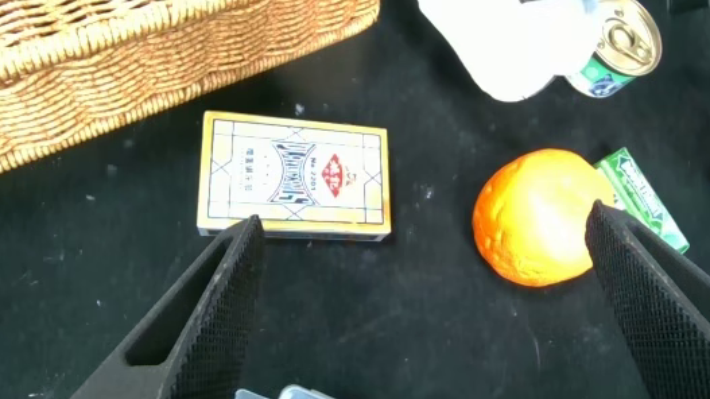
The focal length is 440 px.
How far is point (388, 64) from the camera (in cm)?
27.6
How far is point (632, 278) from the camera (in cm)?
9.9
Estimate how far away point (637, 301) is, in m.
0.097
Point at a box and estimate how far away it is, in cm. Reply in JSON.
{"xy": [293, 171], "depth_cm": 22.4}
